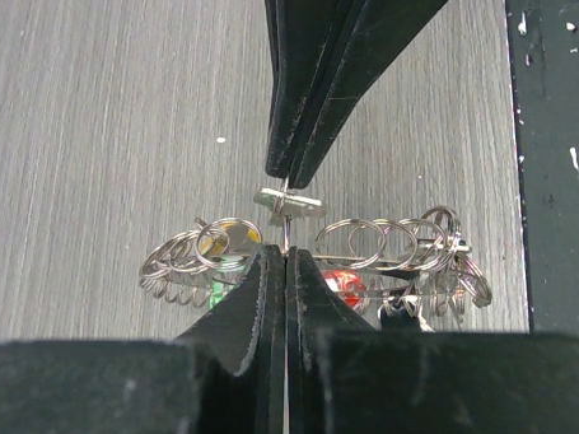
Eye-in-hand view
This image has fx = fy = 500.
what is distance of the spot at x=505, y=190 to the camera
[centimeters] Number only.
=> 29.5
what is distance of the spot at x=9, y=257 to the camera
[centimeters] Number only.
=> 35.4
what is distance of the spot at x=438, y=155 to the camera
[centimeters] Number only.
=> 30.8
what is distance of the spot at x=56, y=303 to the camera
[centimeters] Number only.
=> 33.8
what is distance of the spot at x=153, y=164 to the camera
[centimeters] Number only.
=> 34.7
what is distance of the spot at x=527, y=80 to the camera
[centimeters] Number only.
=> 30.7
